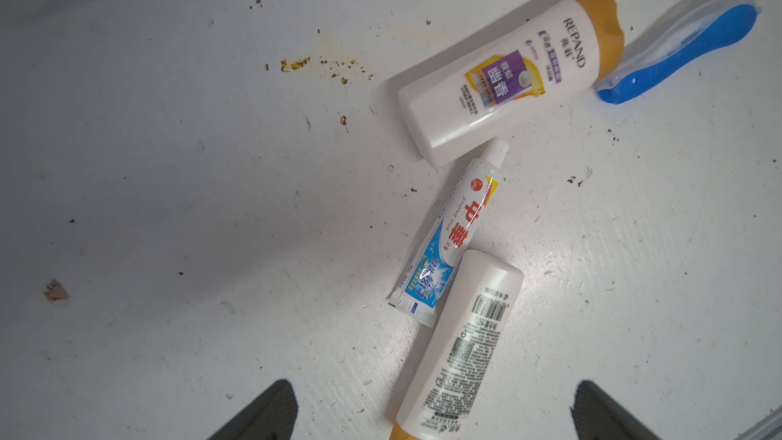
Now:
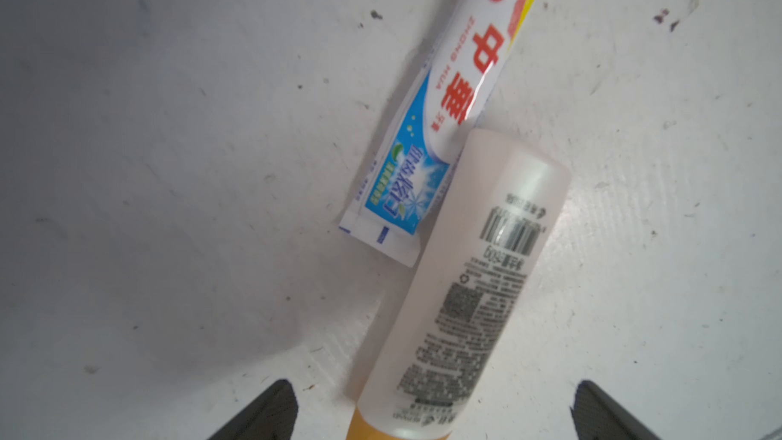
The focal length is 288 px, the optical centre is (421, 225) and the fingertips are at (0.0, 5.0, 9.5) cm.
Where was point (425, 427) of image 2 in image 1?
[440, 433]
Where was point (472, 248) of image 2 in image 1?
[467, 317]
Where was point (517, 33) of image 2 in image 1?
[488, 203]
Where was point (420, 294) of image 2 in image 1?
[437, 344]
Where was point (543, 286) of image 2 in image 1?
[516, 338]
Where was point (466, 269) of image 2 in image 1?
[464, 329]
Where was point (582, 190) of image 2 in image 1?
[535, 276]
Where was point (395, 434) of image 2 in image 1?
[422, 438]
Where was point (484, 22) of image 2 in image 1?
[470, 200]
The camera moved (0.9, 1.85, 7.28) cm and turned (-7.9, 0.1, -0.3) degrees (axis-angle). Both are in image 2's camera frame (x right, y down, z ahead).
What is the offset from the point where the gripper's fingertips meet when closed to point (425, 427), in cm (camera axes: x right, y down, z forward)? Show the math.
In image 1: (440, 433)
Lens distortion: small, but non-square pixels can throw off triangulation
Depth ≈ 10.4 cm
Right of the camera ≈ 0.1 cm
Down from the camera ≈ 6.8 cm
Offset = (right, down, depth) − fingertips = (0.1, 6.8, 10.4) − (0.0, 5.0, 9.5) = (0.1, 1.8, 0.9) cm
Between the fingers? no
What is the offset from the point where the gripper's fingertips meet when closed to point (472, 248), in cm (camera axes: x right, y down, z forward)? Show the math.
In image 1: (467, 317)
Lens distortion: small, but non-square pixels can throw off triangulation
Depth ≈ 9.1 cm
Right of the camera = (x − centre x) × depth ÷ focal length = (472 − 421) × 9.1 ÷ 288 = 1.6 cm
Down from the camera = (y − centre y) × depth ÷ focal length = (248 − 225) × 9.1 ÷ 288 = 0.7 cm
Offset = (right, down, depth) − fingertips = (1.6, 0.7, 9.1) − (0.0, 5.0, 9.5) = (1.6, -4.3, -0.4) cm
Between the fingers? no
